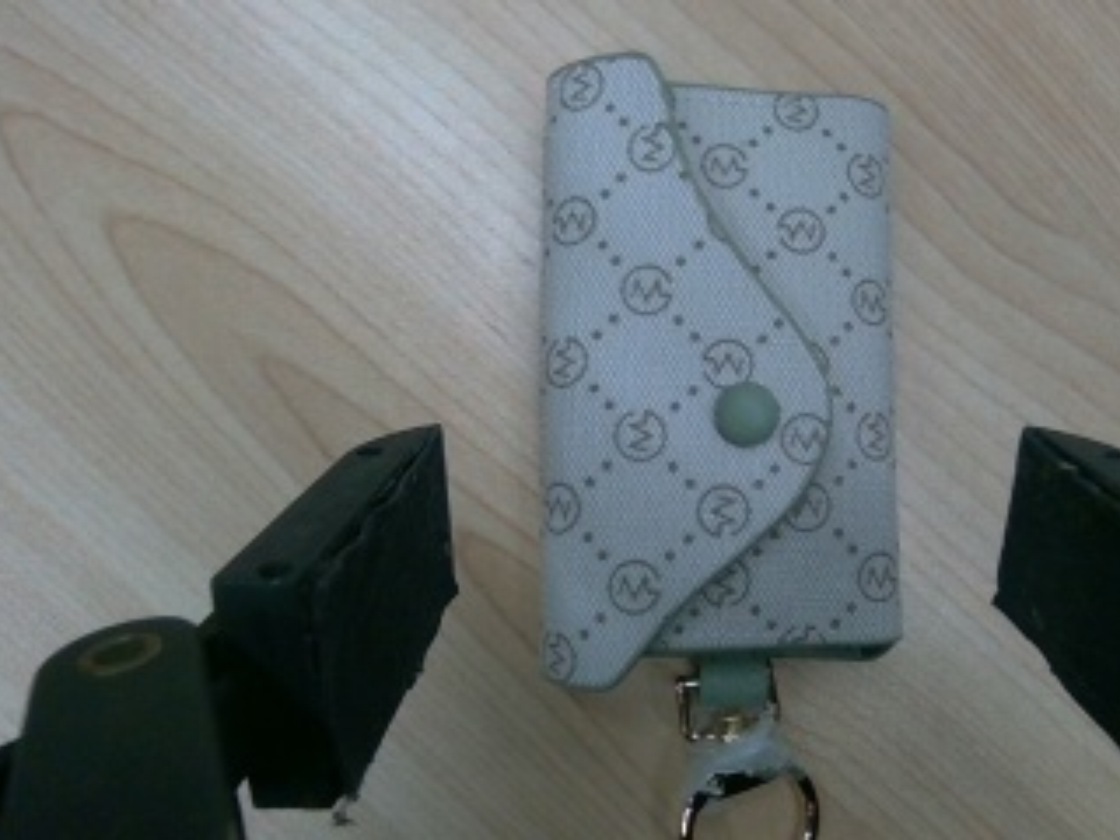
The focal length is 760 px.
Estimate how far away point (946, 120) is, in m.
0.16
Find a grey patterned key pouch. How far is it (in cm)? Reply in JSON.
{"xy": [719, 526], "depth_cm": 12.3}
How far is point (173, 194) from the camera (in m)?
0.14
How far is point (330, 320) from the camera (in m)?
0.14
